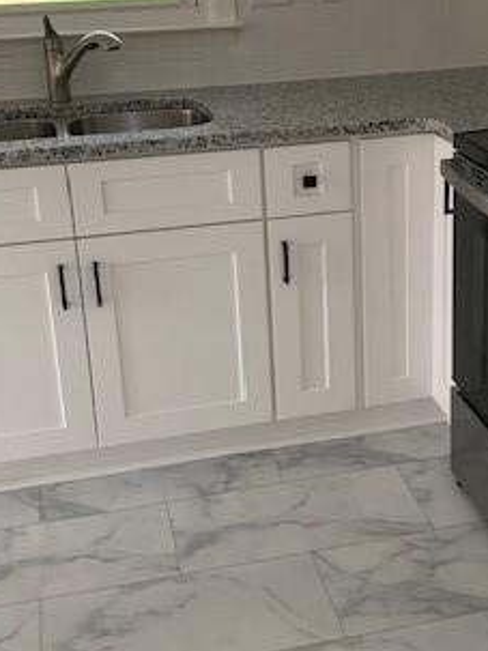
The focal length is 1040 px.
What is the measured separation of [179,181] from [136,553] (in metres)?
0.87

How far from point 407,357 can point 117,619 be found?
3.35 feet

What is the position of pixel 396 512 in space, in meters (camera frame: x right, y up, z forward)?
(0.37, -0.45, 2.51)

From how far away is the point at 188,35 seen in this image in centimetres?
294

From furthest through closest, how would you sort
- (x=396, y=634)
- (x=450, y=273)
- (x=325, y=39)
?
(x=325, y=39), (x=450, y=273), (x=396, y=634)

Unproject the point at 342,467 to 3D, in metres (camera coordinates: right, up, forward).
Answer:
(0.26, -0.37, 2.72)

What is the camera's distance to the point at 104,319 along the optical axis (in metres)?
2.57

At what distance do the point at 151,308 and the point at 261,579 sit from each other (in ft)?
2.32

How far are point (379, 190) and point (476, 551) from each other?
2.94ft

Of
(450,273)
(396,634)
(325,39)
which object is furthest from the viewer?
(325,39)

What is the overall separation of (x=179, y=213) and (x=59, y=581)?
2.88 ft

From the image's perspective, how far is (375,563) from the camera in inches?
91.9

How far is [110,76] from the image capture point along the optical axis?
9.65 feet

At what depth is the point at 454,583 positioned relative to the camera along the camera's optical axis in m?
2.25

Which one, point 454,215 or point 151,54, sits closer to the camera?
point 454,215

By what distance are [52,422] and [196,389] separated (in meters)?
0.36

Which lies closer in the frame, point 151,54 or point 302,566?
point 302,566

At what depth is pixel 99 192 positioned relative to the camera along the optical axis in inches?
96.3

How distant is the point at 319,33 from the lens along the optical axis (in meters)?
3.01

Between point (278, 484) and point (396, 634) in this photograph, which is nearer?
point (396, 634)

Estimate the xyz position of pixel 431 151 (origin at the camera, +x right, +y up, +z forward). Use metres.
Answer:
(0.47, 0.43, 2.54)

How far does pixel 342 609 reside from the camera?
7.23 feet

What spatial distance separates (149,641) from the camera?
216 centimetres
